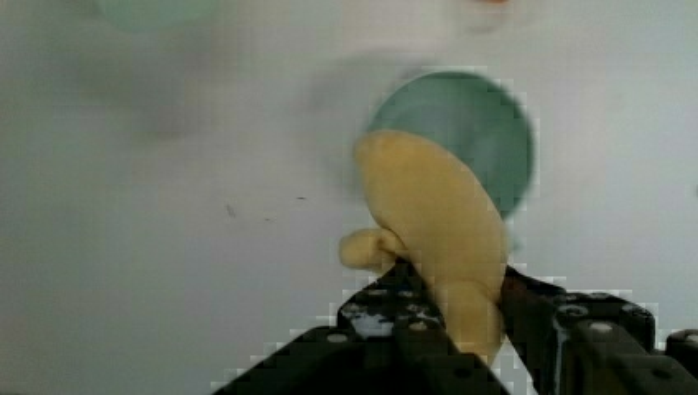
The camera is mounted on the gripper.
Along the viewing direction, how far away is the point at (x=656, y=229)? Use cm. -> 41.2
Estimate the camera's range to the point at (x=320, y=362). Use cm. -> 9.8
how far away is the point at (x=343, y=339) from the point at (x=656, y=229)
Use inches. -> 15.4
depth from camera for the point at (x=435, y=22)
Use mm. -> 440
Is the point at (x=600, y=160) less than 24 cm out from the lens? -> no
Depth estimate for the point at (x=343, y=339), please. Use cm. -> 10.7
